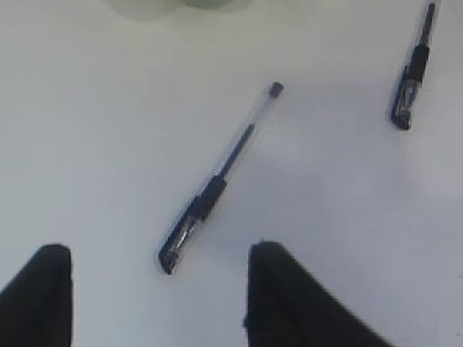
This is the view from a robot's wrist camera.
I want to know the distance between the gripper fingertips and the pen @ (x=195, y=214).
25.1 centimetres
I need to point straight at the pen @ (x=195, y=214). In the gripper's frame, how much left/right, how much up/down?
right by 2.5 centimetres and down by 10.9 centimetres
